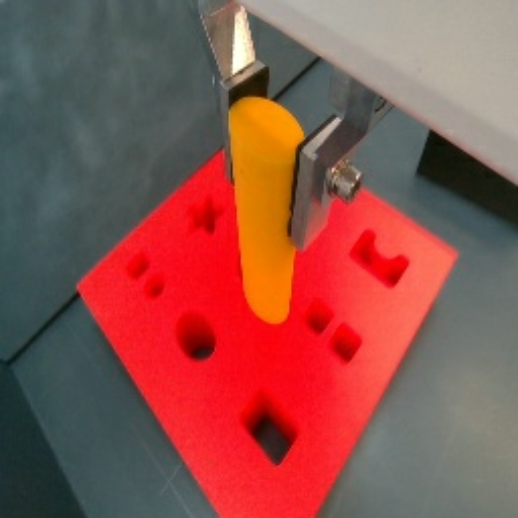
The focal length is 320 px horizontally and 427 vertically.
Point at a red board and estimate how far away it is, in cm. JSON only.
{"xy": [229, 387], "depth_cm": 22.3}
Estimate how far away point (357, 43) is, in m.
0.06
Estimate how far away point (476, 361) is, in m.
0.27
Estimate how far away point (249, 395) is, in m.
0.22
